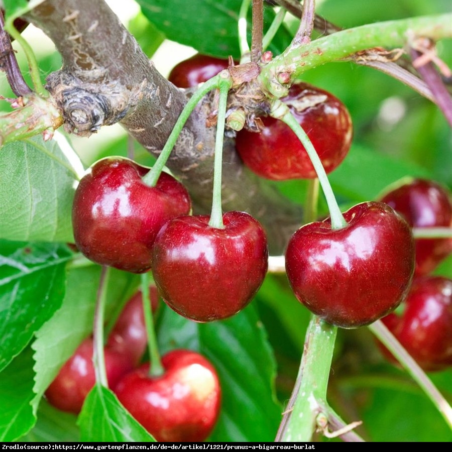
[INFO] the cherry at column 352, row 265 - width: 2.5 cm.
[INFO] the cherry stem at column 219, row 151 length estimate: 3.0 cm.
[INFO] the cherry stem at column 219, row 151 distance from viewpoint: 18.0 cm.
